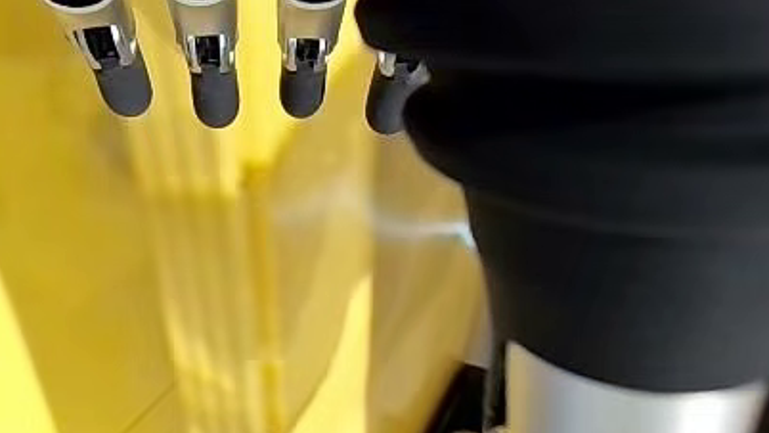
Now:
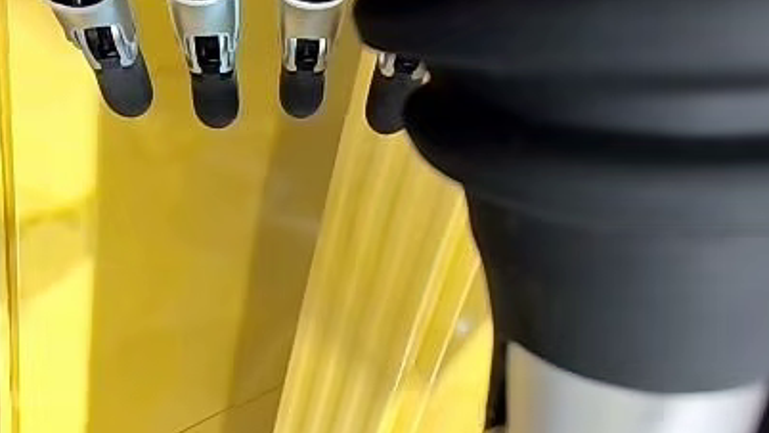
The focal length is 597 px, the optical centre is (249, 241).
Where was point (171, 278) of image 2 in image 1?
[88, 276]
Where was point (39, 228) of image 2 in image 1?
out of view
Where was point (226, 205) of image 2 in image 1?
[118, 190]
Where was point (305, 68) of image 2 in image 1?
on the gripper
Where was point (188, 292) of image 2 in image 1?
[110, 281]
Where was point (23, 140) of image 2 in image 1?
out of view
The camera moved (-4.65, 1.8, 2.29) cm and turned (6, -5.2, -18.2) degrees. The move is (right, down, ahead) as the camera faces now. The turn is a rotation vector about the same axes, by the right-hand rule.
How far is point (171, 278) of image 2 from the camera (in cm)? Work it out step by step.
In image 1: (88, 276)
Lens distortion: small
Without the rotation = (88, 276) rotated by (-6, 5.2, 18.2) degrees = (131, 294)
Disparity in x = 131 - 171 = -40 px
Pixels from centre = 131 - 249 = -118 px
Depth = (focal length * move right - pixels from centre * move ahead) / disparity = (597 * (-4.65) - (-118) * 2.29) / (-40) = (-2776.05 - (-270.22)) / (-40) = -2505.83 / (-40) = 62.6 cm
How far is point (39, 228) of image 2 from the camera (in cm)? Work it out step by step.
In image 1: out of view, so can't triangulate
Depth: about 51.8 cm
